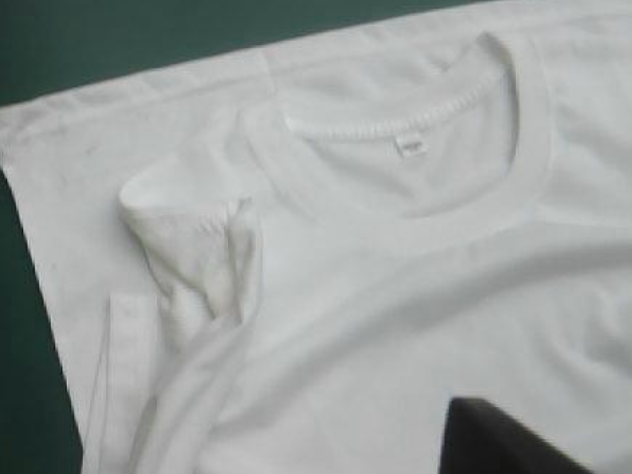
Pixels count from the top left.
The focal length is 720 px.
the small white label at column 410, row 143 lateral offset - 11.7cm right
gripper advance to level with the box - no box visible
